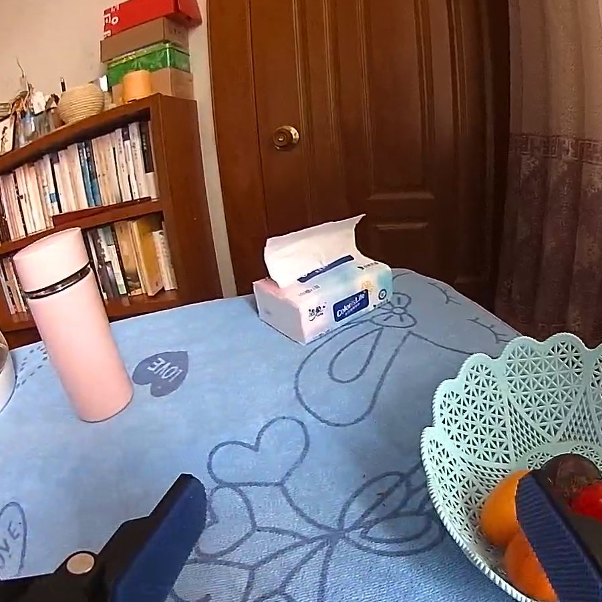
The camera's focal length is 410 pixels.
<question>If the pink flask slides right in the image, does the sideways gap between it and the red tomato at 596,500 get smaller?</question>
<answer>yes</answer>
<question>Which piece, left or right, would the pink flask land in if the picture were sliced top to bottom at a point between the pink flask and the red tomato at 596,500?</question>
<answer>left</answer>
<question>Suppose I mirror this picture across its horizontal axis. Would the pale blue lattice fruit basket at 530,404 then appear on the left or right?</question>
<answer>right</answer>
